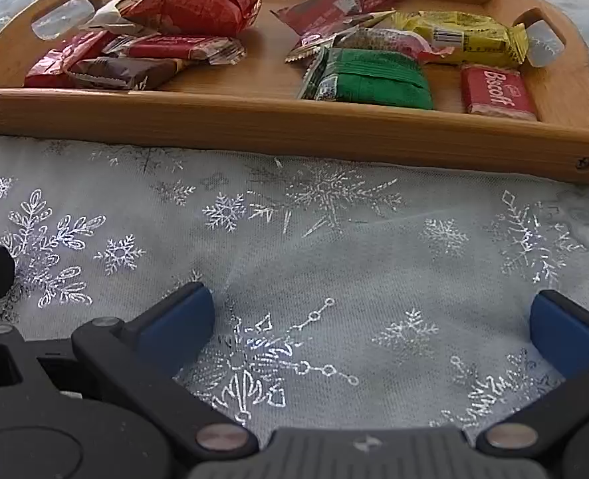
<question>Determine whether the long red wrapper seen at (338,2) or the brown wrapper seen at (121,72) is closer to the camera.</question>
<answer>the brown wrapper</answer>
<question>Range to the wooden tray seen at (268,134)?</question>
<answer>199 mm</answer>
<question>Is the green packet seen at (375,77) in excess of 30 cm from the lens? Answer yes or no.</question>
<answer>no</answer>
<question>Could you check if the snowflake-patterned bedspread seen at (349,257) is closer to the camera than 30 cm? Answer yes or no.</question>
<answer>yes</answer>
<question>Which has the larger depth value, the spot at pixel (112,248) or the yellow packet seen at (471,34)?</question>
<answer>the yellow packet seen at (471,34)</answer>
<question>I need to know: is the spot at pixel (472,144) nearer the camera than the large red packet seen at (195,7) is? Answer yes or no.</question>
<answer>yes</answer>
